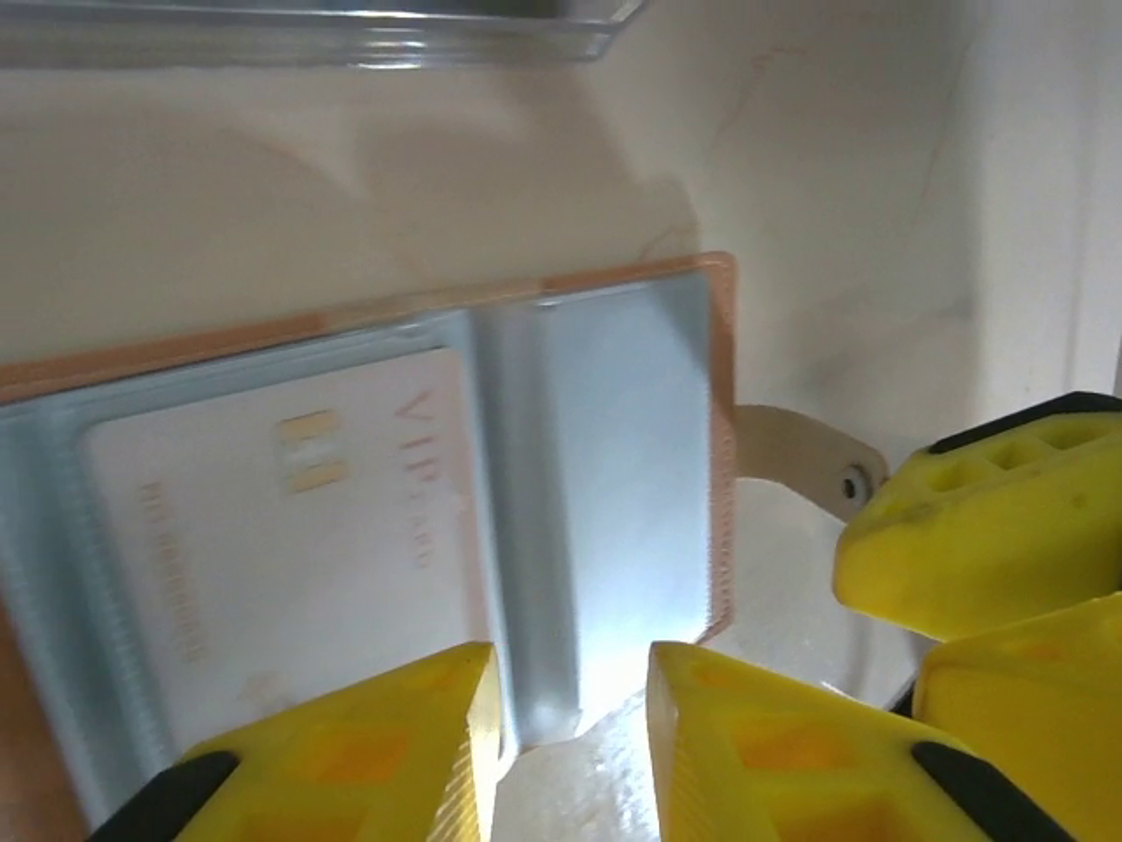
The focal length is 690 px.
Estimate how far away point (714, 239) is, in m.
0.168
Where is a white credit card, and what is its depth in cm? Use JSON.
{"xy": [293, 527], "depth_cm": 10.3}
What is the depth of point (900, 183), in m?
0.223
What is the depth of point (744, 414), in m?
0.180
